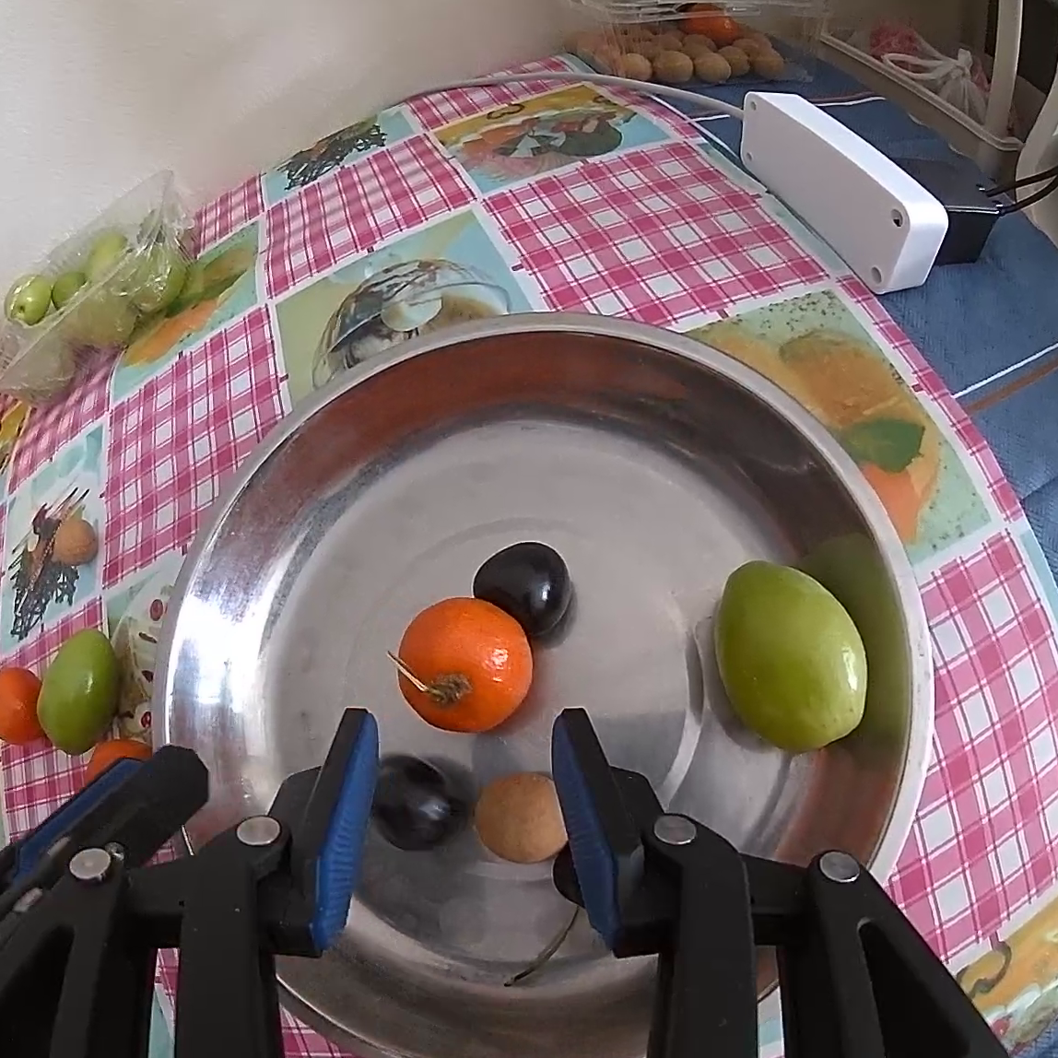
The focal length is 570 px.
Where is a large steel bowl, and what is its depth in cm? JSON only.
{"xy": [647, 390], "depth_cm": 16.6}
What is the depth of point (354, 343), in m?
0.238
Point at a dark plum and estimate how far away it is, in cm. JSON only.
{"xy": [523, 588], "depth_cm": 15.7}
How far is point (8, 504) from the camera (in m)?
0.310
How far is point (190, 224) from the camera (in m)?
0.297
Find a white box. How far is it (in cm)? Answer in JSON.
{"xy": [836, 189], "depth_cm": 15.7}
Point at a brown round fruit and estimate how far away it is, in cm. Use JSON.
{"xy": [521, 816], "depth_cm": 13.9}
